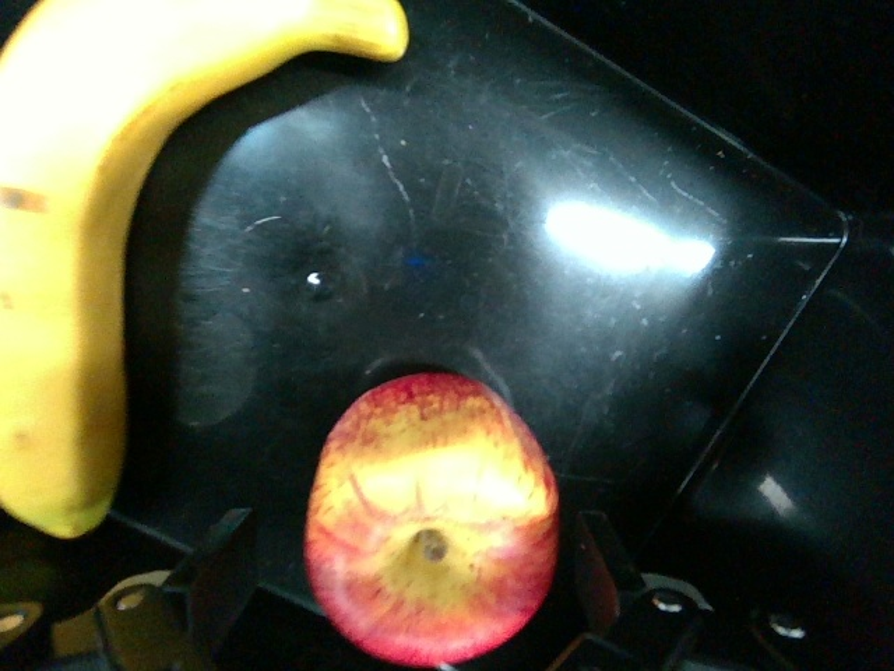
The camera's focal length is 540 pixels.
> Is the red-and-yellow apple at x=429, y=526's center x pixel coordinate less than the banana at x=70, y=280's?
No.
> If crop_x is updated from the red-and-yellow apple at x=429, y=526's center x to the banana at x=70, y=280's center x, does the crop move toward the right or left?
Left.
